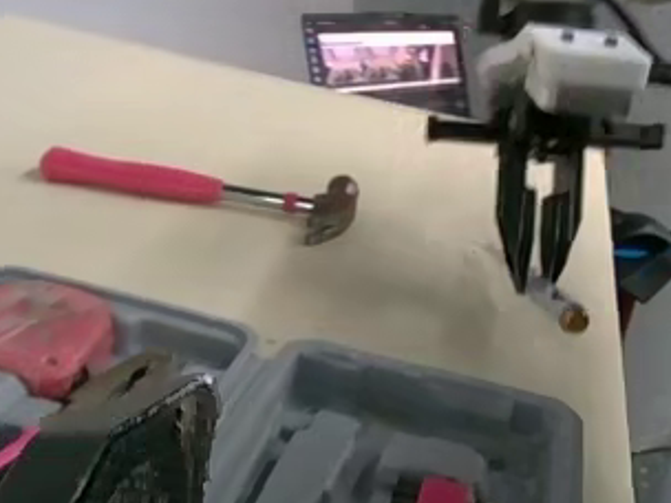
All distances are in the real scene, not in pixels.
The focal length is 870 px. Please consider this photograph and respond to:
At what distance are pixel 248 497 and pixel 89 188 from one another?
0.955 feet

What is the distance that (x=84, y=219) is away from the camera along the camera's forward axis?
1.524 ft

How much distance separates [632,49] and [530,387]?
0.481 ft

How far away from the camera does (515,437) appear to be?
11.82 inches

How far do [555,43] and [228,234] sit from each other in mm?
197

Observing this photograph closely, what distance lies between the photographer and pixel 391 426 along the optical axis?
301 mm

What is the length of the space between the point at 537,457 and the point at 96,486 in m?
0.24

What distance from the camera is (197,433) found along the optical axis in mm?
99

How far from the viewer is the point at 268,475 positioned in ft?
0.89

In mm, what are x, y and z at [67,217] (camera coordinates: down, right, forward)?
(-17, -135, 465)

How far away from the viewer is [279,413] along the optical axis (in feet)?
1.00

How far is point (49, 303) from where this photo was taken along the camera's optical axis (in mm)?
331

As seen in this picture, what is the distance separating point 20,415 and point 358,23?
0.86 metres

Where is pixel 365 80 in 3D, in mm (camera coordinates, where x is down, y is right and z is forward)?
(-202, 40, 1054)

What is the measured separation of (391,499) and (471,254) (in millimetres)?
227

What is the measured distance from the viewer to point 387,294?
1.362 ft

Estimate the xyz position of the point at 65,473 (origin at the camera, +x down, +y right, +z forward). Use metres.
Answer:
(0.018, -0.021, 0.071)

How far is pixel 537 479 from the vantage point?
0.28 m
